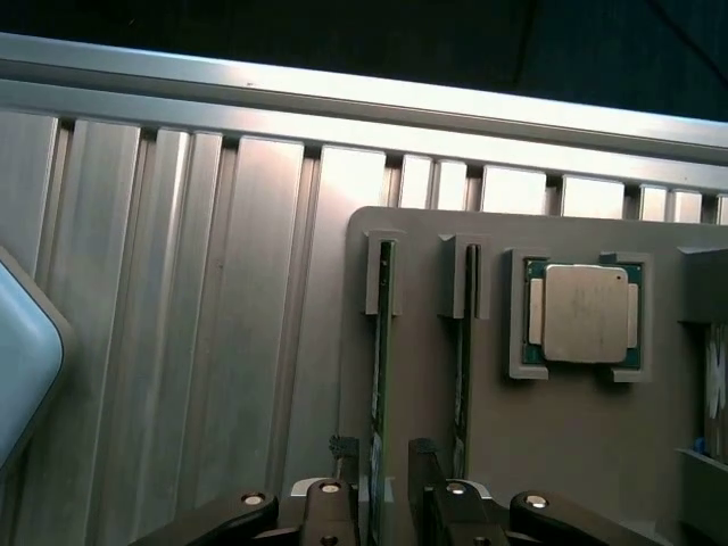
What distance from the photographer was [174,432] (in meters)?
0.211

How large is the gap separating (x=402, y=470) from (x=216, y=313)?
4.45 inches

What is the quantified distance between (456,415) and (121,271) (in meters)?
0.170

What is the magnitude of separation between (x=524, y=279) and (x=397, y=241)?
0.200 ft

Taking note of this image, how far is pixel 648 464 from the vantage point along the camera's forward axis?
0.678 feet

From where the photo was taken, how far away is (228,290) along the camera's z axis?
0.704 ft

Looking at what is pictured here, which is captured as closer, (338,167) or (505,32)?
(338,167)

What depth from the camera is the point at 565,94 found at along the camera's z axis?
111.5cm

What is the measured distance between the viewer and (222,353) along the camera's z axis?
213 millimetres

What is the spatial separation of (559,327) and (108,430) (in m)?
0.213

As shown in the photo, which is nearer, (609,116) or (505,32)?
(609,116)

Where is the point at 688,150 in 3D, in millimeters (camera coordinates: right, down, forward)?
(166, -65, 226)

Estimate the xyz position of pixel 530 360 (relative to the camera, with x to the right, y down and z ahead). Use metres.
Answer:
(0.074, 0.036, 0.197)

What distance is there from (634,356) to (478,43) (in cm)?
111.4

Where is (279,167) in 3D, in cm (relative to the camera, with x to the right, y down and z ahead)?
(-4.1, -5.4, 21.8)

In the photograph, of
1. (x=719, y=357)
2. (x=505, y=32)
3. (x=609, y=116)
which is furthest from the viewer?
(x=505, y=32)

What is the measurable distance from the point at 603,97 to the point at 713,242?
109.9 cm

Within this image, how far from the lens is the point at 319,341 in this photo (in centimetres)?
21.2

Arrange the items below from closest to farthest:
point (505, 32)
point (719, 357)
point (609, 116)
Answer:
point (719, 357) → point (609, 116) → point (505, 32)

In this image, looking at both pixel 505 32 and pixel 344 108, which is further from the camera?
pixel 505 32

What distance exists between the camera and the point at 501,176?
221mm

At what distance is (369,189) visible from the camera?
218 millimetres

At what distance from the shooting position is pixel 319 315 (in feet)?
0.699
